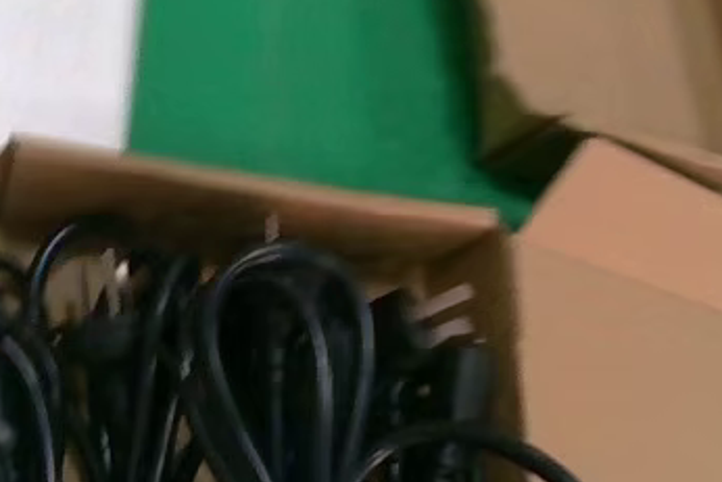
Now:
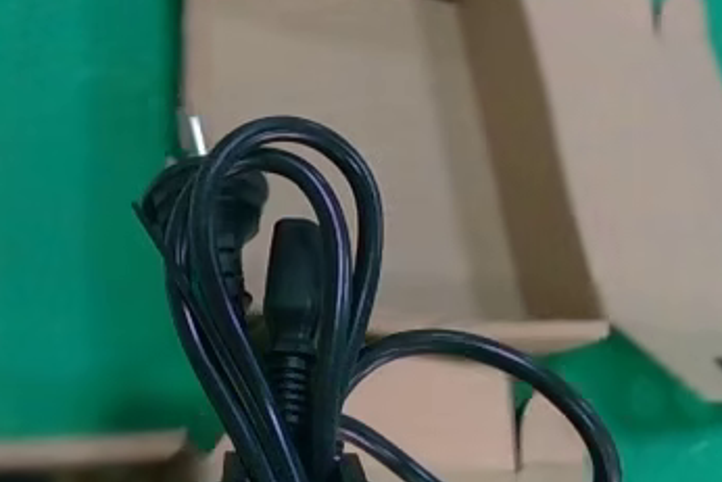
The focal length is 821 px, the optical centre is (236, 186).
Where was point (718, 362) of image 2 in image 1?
out of view
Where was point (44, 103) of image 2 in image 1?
out of view
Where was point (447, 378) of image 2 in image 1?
[712, 212]
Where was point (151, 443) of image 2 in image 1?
[463, 216]
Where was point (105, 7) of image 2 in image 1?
out of view
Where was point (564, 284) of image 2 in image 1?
out of view
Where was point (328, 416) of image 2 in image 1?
on the gripper
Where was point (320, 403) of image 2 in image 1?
on the gripper
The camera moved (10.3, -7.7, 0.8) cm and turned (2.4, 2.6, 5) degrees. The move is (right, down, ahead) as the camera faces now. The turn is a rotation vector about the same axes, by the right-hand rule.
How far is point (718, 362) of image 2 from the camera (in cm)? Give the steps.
Same point in image 1: out of view, so can't triangulate
Depth by eye ≈ 43.1 cm
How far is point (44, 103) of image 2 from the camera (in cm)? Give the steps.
Same point in image 1: out of view, so can't triangulate
Depth by eye ≈ 40.2 cm
